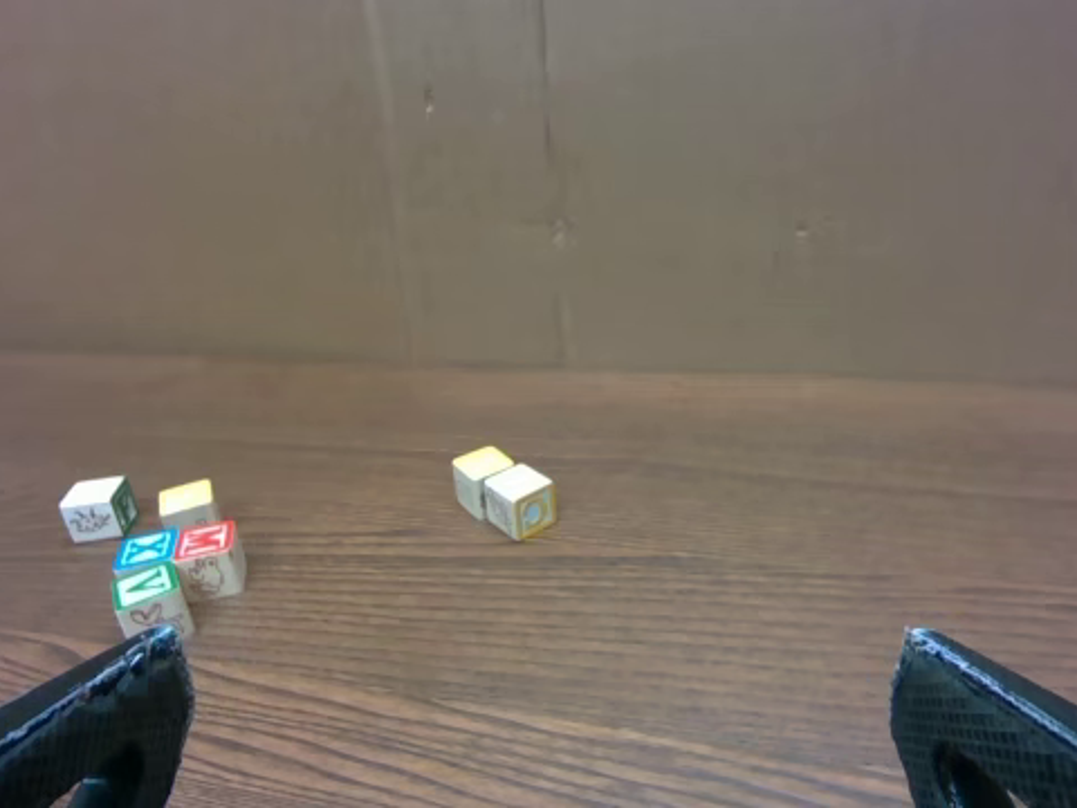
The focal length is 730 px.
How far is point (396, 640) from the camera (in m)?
0.362
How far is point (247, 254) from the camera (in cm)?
70.6
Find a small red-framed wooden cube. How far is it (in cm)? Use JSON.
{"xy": [212, 564], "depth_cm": 39.1}
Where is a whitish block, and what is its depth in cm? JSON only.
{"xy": [521, 494], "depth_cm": 41.7}
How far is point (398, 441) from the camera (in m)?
0.554
